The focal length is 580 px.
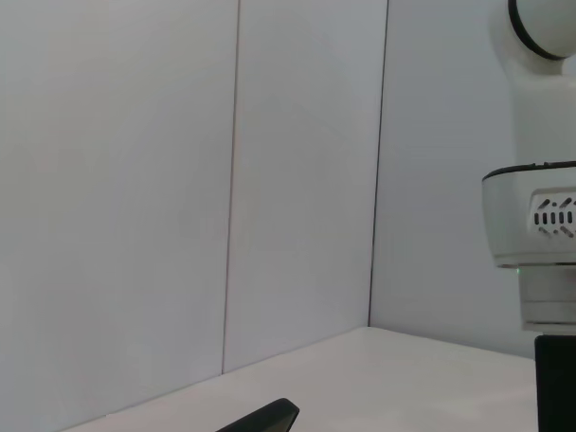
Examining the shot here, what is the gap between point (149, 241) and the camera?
599 millimetres

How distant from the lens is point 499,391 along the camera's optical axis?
0.730 meters

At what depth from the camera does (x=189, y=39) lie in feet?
2.024

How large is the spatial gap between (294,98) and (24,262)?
0.426 metres

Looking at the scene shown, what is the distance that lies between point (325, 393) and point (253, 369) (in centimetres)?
11.4

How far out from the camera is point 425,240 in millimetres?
977

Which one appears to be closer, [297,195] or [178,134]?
[178,134]

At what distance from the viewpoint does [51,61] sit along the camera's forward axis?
0.491 meters

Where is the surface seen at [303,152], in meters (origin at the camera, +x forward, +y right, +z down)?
(0.817, 0.022, -0.091)

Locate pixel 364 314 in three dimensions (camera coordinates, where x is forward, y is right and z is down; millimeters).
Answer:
(1029, 136, 175)

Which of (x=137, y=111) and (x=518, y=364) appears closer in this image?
(x=137, y=111)

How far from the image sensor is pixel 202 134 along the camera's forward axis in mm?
646

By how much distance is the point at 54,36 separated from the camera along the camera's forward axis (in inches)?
19.29

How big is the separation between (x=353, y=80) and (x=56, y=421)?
2.086 feet

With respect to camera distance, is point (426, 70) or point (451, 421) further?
point (426, 70)

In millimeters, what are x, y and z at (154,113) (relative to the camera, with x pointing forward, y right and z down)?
(588, -135, -104)

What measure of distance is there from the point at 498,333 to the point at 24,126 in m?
0.759

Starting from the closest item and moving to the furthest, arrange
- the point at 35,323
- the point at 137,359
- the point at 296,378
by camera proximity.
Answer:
the point at 35,323 < the point at 137,359 < the point at 296,378

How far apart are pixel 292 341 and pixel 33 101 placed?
0.510 m

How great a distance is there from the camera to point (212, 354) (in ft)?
2.310

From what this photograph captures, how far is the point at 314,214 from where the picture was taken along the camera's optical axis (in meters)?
0.858

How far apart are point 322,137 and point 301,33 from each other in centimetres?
15.2

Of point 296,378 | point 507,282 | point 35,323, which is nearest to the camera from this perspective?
point 35,323
